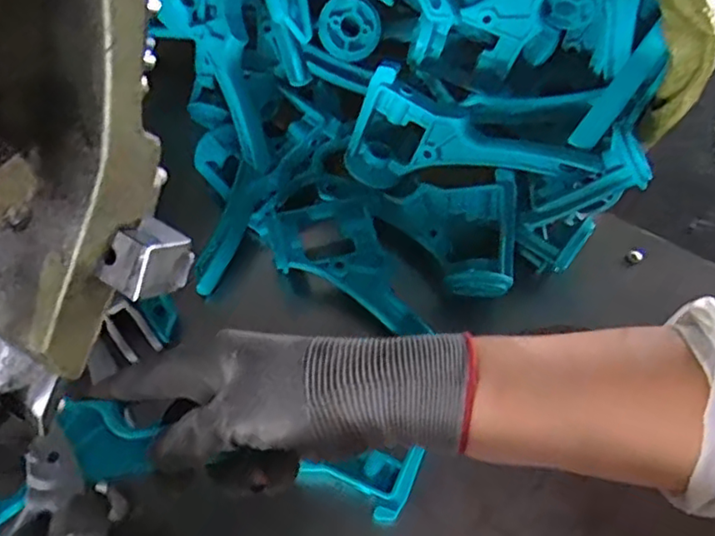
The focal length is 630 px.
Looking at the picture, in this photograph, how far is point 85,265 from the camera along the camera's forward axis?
0.208 metres

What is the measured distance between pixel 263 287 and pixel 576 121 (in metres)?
0.256

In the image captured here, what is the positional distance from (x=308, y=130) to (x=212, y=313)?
15.3cm

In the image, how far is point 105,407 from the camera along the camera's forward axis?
313 millimetres

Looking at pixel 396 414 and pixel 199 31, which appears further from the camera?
pixel 199 31

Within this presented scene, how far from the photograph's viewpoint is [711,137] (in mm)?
538

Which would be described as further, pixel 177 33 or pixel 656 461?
pixel 177 33

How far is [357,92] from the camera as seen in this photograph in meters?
0.497

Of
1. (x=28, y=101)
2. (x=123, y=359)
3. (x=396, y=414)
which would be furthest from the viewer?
(x=123, y=359)

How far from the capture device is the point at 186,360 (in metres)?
0.305

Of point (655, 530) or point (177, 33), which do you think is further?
point (177, 33)

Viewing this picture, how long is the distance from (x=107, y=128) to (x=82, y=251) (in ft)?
0.137

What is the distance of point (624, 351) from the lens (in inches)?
11.79

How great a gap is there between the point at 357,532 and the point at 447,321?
16.8 cm

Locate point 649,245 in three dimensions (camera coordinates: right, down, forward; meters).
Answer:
(0.218, -0.017, 0.468)

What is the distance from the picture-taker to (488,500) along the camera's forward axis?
0.375 meters

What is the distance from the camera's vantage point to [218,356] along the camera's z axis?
0.298m

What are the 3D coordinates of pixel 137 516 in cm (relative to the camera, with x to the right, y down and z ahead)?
(-12.1, 13.7, 34.5)

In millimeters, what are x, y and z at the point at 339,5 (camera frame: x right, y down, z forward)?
(-13, -193, 479)

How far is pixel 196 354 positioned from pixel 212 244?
166 mm

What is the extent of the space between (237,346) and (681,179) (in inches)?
15.42

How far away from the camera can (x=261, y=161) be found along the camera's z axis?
468 millimetres

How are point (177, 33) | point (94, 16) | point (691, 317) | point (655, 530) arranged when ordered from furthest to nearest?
point (177, 33) → point (655, 530) → point (691, 317) → point (94, 16)
